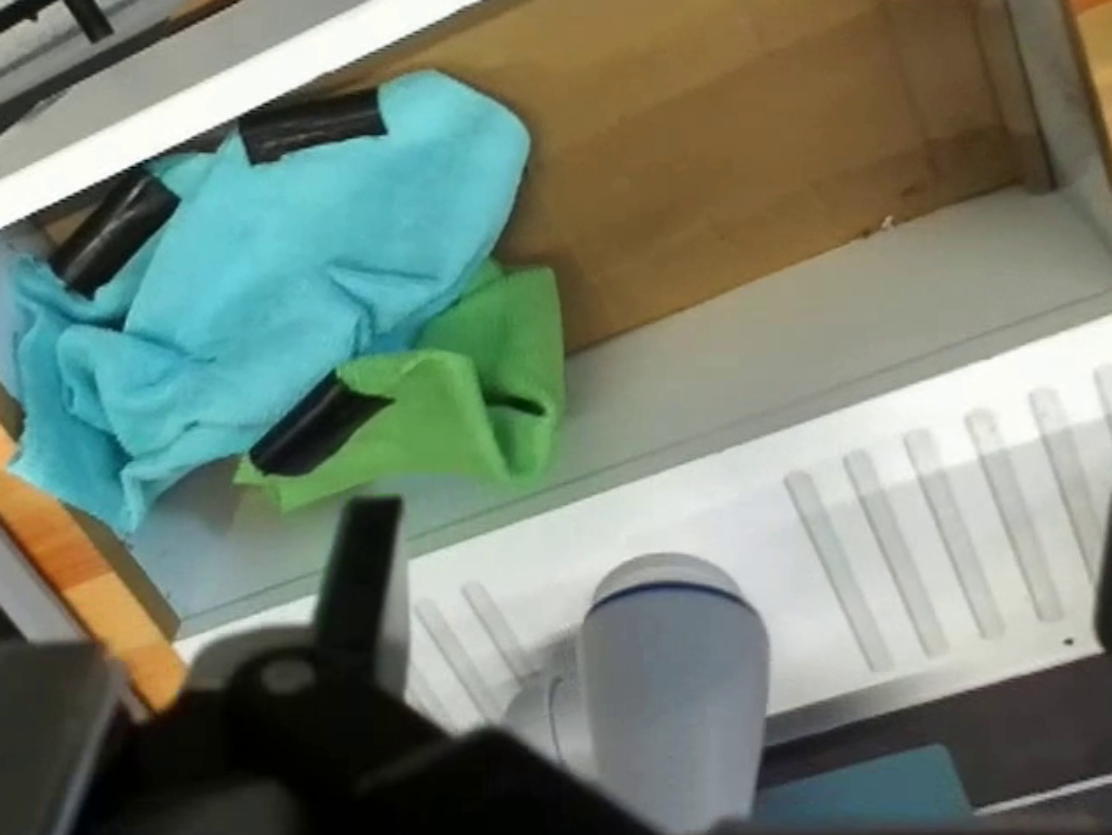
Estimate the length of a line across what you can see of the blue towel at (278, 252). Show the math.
Physical size: about 18.3 cm
Edge pixels: (23, 426), (500, 102)
Size in the image = sqrt((500 - 23)^2 + (426 - 102)^2) = 577 px
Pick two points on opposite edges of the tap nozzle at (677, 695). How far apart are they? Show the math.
Physical size: about 5.8 cm
Edge pixels: (581, 695), (769, 695)
Size in the image = 769 - 581 = 188 px
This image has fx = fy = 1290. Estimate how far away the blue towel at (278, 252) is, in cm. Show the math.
Depth = focal length * physical size / size in the image = 1290 * 18.3 / 577 = 40.9 cm
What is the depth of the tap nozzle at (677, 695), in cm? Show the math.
Depth = focal length * physical size / size in the image = 1290 * 5.8 / 188 = 39.8 cm
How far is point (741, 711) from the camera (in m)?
0.381
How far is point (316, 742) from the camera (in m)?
0.101
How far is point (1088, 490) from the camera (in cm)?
38.6
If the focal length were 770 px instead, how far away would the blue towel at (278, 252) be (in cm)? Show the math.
Depth = focal length * physical size / size in the image = 770 * 18.3 / 577 = 24.4 cm
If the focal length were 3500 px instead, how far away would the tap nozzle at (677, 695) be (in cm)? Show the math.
Depth = focal length * physical size / size in the image = 3500 * 5.8 / 188 = 108.0 cm
